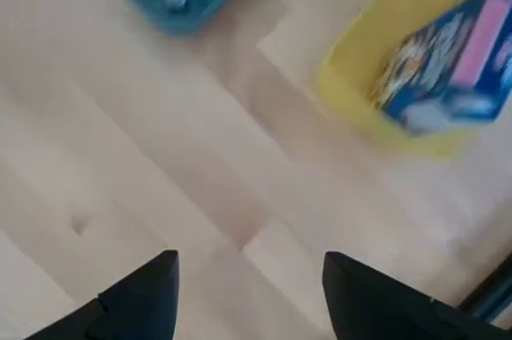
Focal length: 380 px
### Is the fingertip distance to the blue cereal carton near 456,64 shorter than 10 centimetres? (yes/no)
no

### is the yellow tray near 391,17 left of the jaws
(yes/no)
no

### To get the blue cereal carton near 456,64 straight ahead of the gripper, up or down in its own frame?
up

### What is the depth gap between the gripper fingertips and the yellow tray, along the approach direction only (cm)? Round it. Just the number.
28

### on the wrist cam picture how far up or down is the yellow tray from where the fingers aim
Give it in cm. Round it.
up 10

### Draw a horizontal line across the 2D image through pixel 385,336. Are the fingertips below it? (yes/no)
no

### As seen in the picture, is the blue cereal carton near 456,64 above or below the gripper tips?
above

